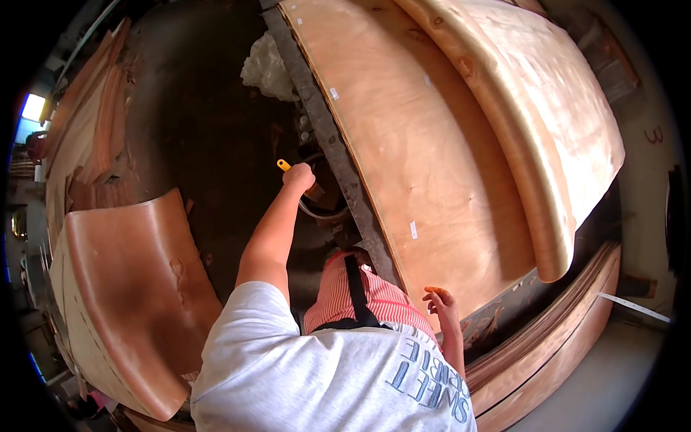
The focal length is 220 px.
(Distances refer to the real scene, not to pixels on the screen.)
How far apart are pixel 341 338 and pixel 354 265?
1.161ft

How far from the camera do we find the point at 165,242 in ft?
3.89

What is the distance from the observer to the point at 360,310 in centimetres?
39.5

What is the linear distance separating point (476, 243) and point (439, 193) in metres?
0.18

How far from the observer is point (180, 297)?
1.18m

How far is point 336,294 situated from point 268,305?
0.932ft

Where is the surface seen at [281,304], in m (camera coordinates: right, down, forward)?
(-0.078, 0.100, 0.246)

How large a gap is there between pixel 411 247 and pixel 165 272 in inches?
64.88

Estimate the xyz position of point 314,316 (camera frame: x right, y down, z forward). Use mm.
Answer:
(-70, 213, 462)

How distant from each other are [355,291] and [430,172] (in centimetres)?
35.1

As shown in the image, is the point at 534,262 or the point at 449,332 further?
the point at 534,262

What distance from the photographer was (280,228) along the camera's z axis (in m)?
0.39

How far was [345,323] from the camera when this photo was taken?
372 millimetres

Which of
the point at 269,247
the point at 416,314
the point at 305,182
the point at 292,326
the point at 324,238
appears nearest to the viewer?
the point at 292,326

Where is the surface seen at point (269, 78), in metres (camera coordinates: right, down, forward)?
(-0.438, -0.822, 1.021)

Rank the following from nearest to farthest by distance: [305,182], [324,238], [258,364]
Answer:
[258,364] → [305,182] → [324,238]

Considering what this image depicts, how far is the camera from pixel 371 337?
242mm

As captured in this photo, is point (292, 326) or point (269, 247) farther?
point (269, 247)

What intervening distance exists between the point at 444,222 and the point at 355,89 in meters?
0.43

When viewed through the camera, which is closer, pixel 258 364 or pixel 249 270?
pixel 258 364

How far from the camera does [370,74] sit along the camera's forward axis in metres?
0.51

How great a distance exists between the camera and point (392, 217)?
546 mm

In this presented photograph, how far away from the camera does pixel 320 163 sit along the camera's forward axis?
0.63 meters
